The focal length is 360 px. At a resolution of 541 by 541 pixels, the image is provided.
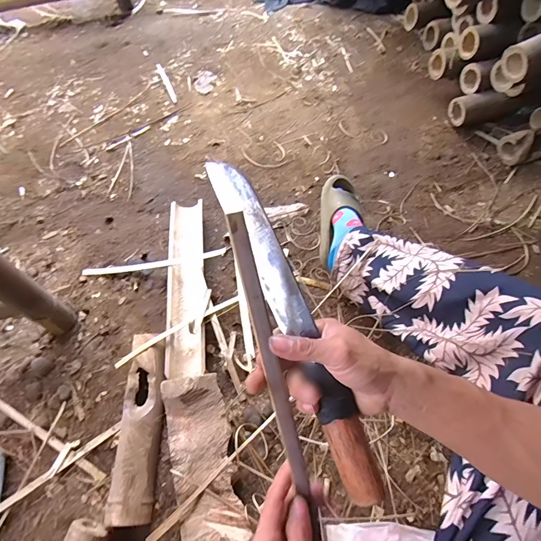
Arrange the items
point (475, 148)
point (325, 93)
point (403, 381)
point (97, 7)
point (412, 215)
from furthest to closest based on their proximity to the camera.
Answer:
1. point (97, 7)
2. point (325, 93)
3. point (475, 148)
4. point (412, 215)
5. point (403, 381)

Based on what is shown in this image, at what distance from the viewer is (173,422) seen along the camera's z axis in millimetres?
639

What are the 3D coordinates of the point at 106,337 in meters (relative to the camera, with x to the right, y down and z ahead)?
(-0.346, 0.142, 0.762)

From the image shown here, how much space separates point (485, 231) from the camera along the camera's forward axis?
897 mm

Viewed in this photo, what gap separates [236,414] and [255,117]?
2.748 feet

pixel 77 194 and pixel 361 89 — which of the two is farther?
pixel 361 89

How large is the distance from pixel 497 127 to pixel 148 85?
107.3 cm

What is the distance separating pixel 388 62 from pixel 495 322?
1.054 meters

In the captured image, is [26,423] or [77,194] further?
[77,194]

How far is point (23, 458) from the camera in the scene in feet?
2.145

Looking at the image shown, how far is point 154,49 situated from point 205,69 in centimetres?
23.1

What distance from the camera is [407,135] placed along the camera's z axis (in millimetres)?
1053

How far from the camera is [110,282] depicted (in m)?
0.825

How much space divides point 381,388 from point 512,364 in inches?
10.06

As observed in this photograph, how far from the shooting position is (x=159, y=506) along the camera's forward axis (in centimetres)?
61.1

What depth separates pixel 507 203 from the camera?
0.934 meters

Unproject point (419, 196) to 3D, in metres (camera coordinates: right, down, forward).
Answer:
(0.391, -0.195, 0.948)

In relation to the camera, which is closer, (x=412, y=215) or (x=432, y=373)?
(x=432, y=373)

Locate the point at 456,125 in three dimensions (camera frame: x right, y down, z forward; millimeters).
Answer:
(527, -412, 1023)

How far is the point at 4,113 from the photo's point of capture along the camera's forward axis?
1.103m

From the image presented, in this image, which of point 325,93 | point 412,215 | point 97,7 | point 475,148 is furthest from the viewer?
point 97,7

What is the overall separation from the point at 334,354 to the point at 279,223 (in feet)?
2.047

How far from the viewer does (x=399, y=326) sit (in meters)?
0.648
